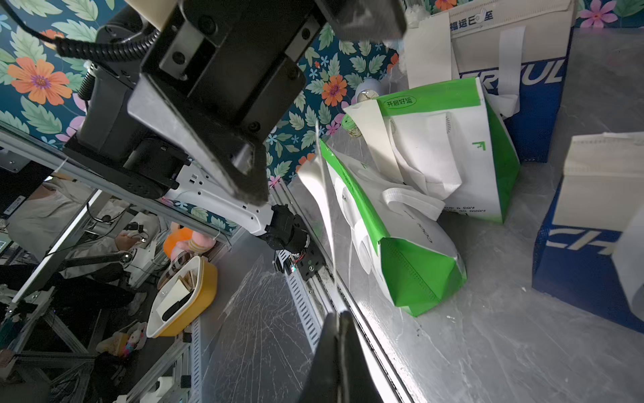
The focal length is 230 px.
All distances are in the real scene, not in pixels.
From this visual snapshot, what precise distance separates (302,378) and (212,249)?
2.148 feet

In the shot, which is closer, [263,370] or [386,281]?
[386,281]

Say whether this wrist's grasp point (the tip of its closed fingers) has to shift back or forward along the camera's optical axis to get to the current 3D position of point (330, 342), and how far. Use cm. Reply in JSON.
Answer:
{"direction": "back", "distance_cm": 1.8}

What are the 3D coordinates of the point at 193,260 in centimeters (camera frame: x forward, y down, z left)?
(78.9, 20.9, 49.0)

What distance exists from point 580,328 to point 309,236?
0.514 metres

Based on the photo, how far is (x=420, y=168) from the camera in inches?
13.09

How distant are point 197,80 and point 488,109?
0.293 meters

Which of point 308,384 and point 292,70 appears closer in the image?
point 308,384

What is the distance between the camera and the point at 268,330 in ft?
1.847

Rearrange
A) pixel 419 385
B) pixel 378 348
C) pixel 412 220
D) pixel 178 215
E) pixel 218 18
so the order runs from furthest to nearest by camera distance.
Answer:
1. pixel 178 215
2. pixel 378 348
3. pixel 419 385
4. pixel 412 220
5. pixel 218 18

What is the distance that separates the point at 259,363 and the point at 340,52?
2.804 feet

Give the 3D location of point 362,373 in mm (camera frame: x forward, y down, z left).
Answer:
(65, 48, -9)

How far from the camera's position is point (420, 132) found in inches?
11.59

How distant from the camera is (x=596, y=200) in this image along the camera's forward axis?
0.171 m

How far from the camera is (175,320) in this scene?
2.276 ft

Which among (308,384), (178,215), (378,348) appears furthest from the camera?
(178,215)

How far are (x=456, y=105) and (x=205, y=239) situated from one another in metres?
0.917

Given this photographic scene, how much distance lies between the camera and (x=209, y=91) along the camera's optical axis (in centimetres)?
13.5

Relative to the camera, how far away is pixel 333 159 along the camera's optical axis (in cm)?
31.1

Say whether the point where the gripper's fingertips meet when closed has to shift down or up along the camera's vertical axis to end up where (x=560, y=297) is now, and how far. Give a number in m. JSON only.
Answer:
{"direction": "down", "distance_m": 0.073}

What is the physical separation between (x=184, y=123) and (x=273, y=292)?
578 mm

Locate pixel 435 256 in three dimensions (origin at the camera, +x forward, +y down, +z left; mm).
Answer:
(305, 76, -138)

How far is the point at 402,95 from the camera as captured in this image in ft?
0.925

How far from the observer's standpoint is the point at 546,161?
0.386 m

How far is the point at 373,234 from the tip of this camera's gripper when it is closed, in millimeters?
132

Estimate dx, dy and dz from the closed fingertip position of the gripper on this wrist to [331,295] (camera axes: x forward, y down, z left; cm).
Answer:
(41.8, 16.1, 0.2)

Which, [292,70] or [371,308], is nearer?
[292,70]
